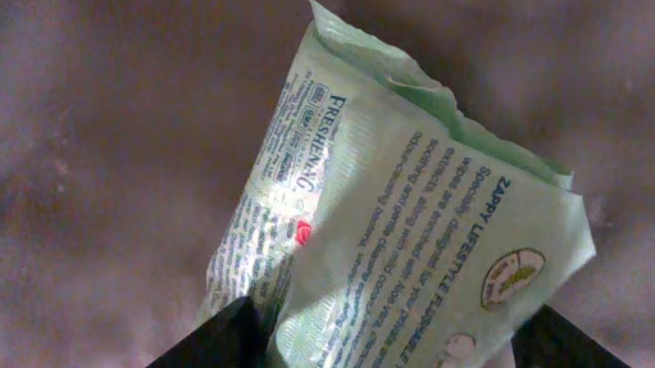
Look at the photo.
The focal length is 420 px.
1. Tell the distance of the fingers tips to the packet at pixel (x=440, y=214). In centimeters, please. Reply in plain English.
The packet at pixel (x=440, y=214) lies roughly 4 cm from the fingertips.
